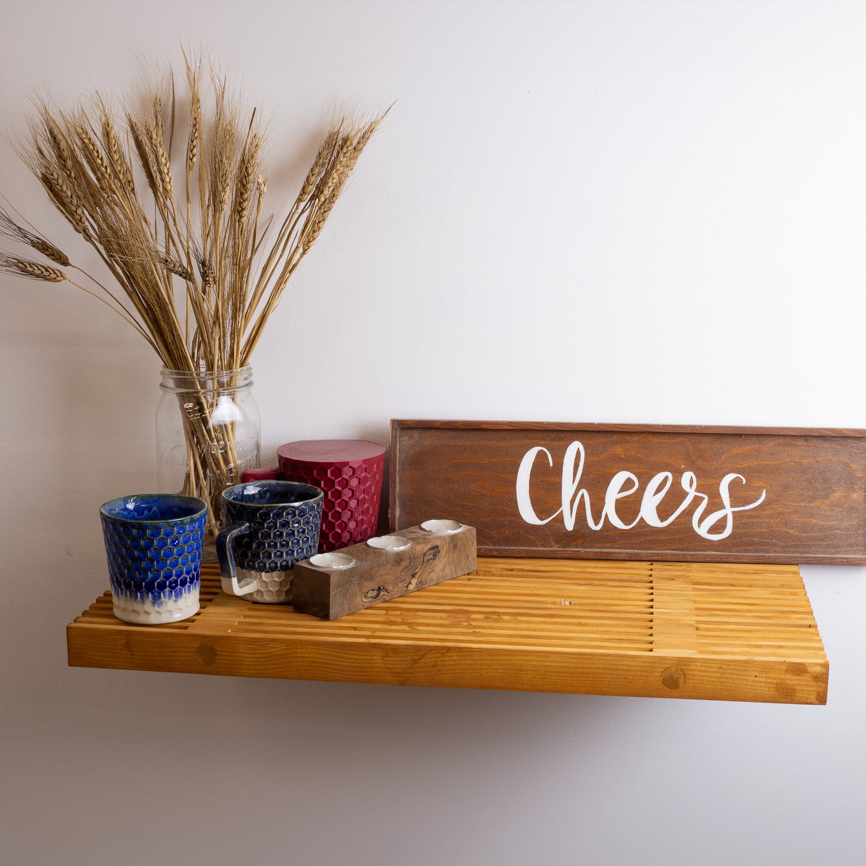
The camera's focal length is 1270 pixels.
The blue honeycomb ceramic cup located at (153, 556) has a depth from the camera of 102.6 cm.
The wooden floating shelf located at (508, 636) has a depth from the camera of 103.5 cm.
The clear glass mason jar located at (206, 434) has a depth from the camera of 112.9 cm.
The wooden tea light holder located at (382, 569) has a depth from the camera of 107.4 cm.
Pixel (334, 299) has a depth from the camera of 120.2 cm.
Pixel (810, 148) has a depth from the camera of 114.9 cm.
